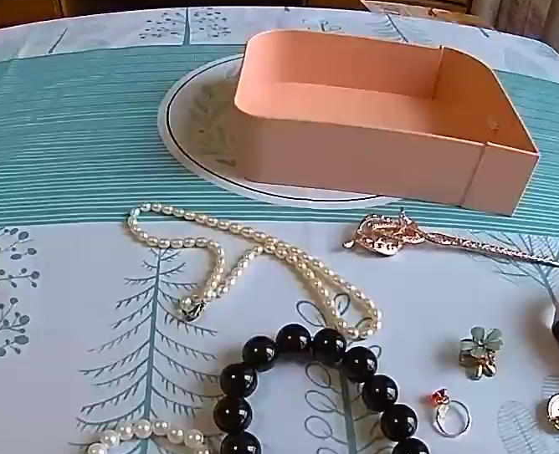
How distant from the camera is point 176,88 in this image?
0.382 m

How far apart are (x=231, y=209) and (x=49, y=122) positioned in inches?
6.52

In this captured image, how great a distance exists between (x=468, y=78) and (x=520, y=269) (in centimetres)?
16.3

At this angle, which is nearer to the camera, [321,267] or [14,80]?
[321,267]

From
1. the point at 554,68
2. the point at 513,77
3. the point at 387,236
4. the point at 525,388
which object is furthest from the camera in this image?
the point at 554,68

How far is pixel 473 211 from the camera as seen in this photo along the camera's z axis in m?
0.305

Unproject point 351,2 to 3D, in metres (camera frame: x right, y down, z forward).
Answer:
(0.152, -0.463, 0.980)

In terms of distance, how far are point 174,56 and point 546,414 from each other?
0.383 meters

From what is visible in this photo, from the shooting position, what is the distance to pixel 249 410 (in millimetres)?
194

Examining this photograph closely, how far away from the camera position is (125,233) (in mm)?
269

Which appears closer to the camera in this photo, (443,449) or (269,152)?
(443,449)

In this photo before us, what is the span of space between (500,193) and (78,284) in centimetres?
24.5

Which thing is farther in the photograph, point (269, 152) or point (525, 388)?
point (269, 152)

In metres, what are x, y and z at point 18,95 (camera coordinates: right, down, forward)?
(-0.208, -0.116, 0.376)

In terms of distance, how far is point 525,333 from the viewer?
0.793 feet

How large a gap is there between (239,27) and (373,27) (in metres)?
0.137

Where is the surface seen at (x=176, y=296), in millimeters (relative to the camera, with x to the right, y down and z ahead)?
(-49, 33, 242)

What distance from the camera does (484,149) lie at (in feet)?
0.896

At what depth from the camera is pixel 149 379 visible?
208mm

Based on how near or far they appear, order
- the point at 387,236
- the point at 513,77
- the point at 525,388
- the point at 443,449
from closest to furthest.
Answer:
1. the point at 443,449
2. the point at 525,388
3. the point at 387,236
4. the point at 513,77

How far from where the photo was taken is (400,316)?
242mm

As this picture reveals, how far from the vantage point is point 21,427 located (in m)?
0.186

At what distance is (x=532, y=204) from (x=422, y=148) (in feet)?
0.334
